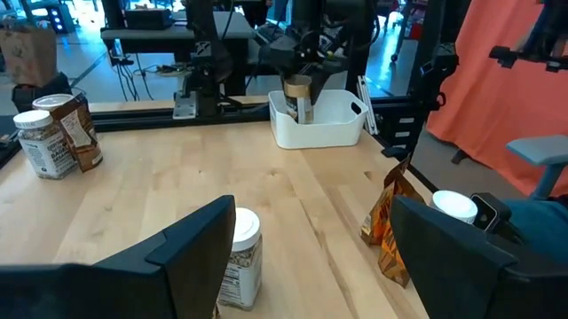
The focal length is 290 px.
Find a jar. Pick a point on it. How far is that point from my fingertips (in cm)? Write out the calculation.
Where the fingertips would meet: at (313, 212), depth ≈ 11.0 cm
Jar: at (40, 136), depth ≈ 43.2 cm
Forward = object depth − fingertip depth = 43.2 − 11.0 = 32.2 cm
Right of the fingertips ≈ -38.4 cm
Down from the fingertips ≈ -6.0 cm
Distance = √(forward² + right² + down²) = √(32.2² + (-38.4)² + (-6.0)²) = 50.5 cm
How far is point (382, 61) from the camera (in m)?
3.94
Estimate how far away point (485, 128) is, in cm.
195.7
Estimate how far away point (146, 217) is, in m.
0.41
